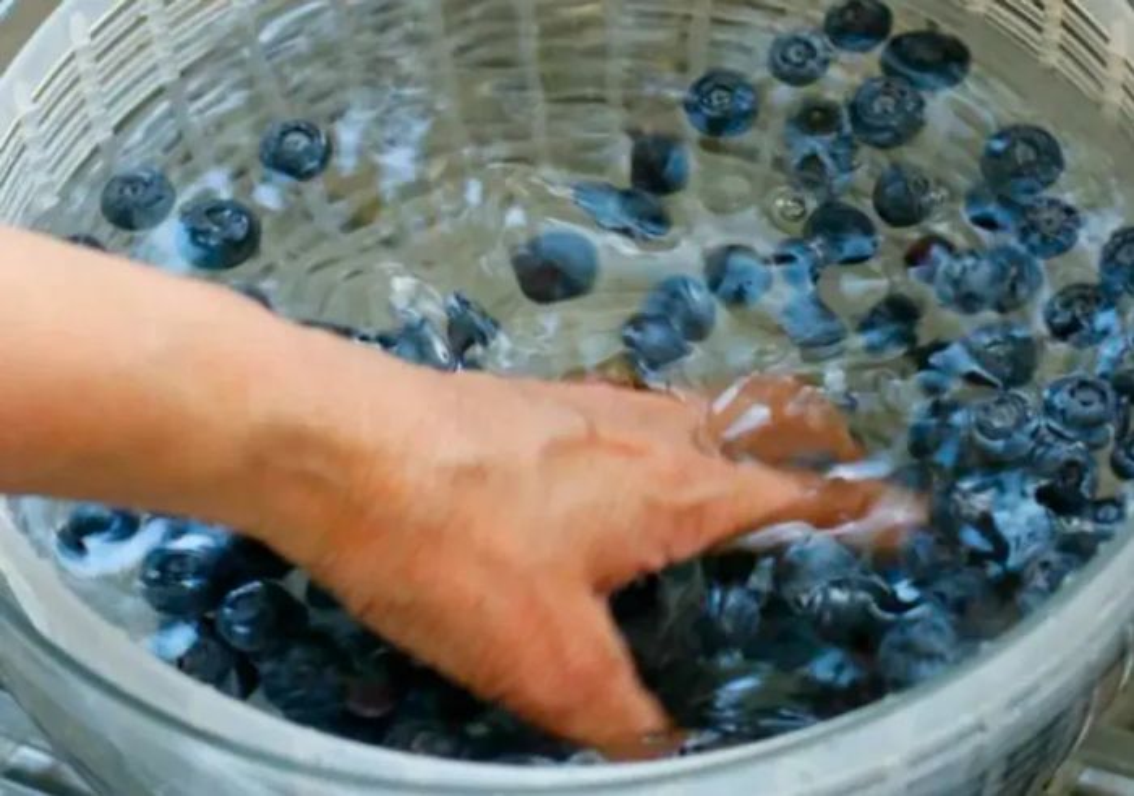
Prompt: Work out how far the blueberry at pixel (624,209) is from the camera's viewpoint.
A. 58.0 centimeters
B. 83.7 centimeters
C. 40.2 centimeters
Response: A

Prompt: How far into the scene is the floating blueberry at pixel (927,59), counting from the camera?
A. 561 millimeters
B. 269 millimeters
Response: A

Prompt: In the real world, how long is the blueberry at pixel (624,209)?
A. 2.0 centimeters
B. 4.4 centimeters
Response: A

